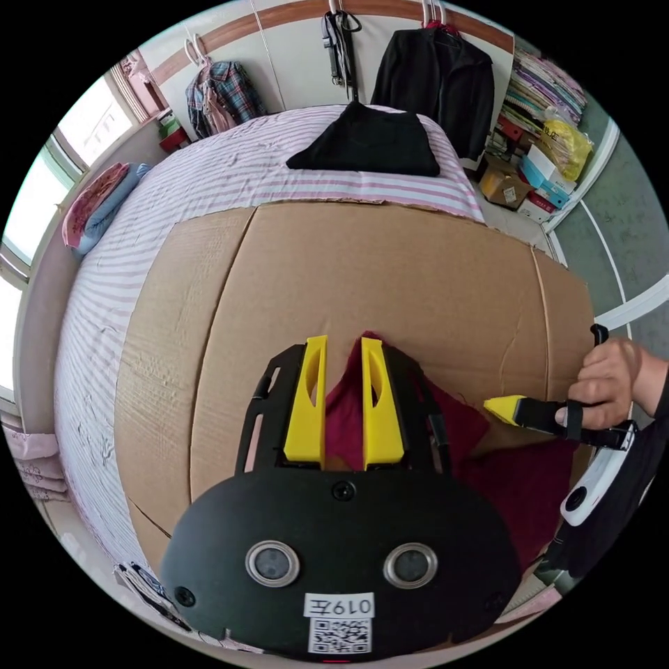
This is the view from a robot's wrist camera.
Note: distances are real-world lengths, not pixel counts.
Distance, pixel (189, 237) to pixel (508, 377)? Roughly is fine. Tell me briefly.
About 667 mm.

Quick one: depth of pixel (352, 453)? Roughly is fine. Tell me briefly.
About 212 mm from the camera.

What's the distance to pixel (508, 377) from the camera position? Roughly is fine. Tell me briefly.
Somewhere near 215 mm.

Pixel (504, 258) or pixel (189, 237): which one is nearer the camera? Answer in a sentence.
Pixel (504, 258) is the nearer one.

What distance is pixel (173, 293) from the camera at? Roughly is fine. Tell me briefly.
About 311 mm.

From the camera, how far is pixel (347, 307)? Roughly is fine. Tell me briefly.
Depth: 263 mm.

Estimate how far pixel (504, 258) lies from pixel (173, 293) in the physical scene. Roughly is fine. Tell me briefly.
About 633 mm.

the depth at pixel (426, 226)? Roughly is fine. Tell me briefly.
Roughly 280 mm from the viewpoint.

